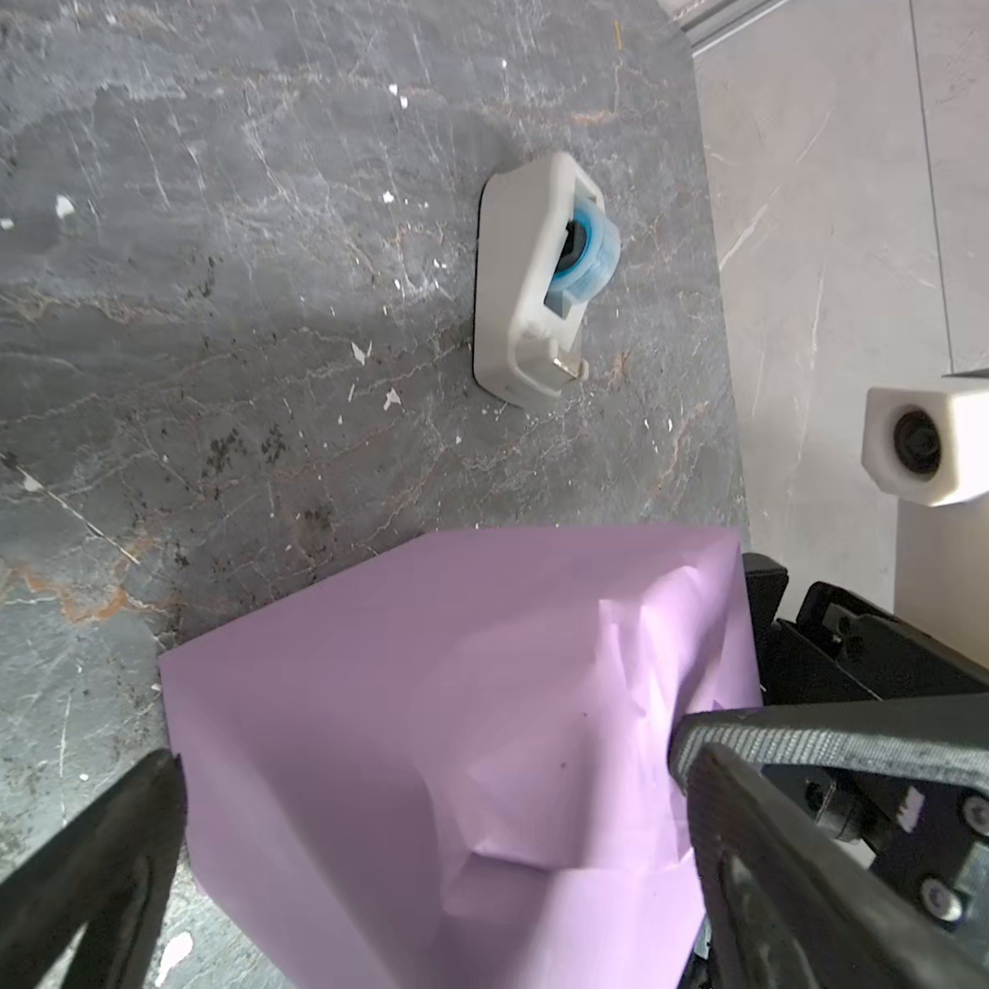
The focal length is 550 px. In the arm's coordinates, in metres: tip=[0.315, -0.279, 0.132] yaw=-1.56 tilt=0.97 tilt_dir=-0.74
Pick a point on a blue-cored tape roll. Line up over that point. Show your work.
Blue-cored tape roll: pixel (585, 269)
Where the gripper would land: (346, 756)
Offset right in the picture ≈ 0.164 m
Offset up in the picture ≈ 0.175 m
Picture right, in the arm's axes = (cos(yaw), sin(yaw)) = (cos(-1.56), sin(-1.56)) = (0.011, -1.000)
Picture up, in the arm's axes = (-sin(yaw), cos(yaw)) = (1.000, 0.011)
Move = offset right × picture right + offset up × picture up = 0.164 × (0.011, -1.000) + 0.175 × (1.000, 0.011) = (0.177, -0.162) m
New position = tip + move = (0.315, -0.279) + (0.177, -0.162) = (0.492, -0.441) m
Length of the move = √(0.177² + (-0.162)²) = 0.240 m
Already lined up (within 0.02 m)? 0.240 ≥ 0.02, so no
